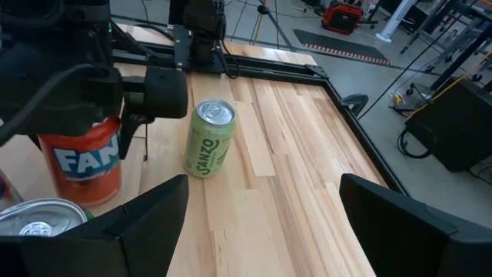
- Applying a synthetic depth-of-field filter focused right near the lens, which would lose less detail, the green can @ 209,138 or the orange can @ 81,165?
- the orange can
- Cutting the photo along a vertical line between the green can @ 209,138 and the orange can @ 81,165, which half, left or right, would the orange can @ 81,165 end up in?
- left
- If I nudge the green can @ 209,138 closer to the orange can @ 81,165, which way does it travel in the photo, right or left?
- left
